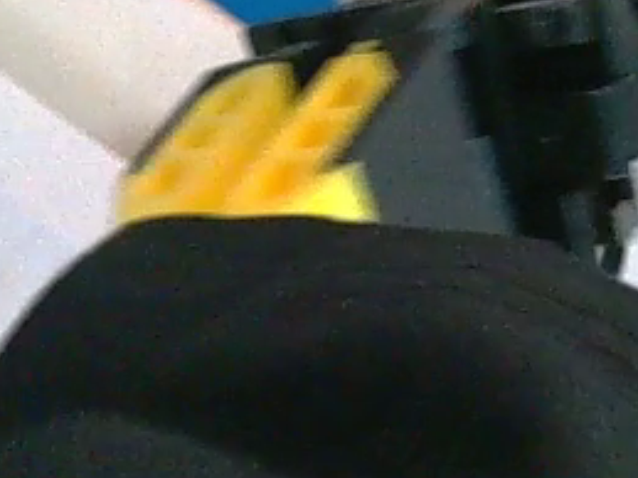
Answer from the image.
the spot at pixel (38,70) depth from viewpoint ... 79.7 cm.
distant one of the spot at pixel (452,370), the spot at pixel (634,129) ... The spot at pixel (634,129).
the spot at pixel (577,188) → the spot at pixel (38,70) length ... 67.2 cm.
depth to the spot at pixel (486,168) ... 18.8 cm.
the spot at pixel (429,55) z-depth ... 17.3 cm.
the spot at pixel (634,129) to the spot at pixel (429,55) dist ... 5.0 cm.
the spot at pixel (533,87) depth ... 19.7 cm.
